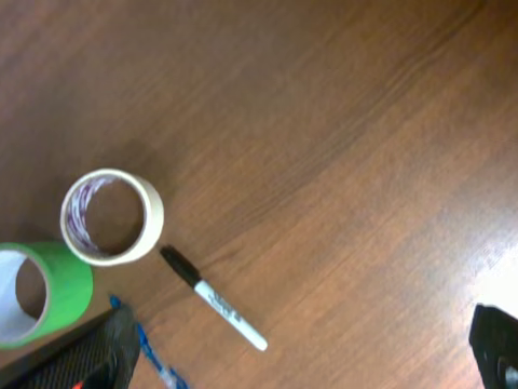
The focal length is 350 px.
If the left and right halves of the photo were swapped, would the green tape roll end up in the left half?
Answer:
No.
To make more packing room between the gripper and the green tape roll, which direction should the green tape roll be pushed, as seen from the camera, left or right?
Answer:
Left.
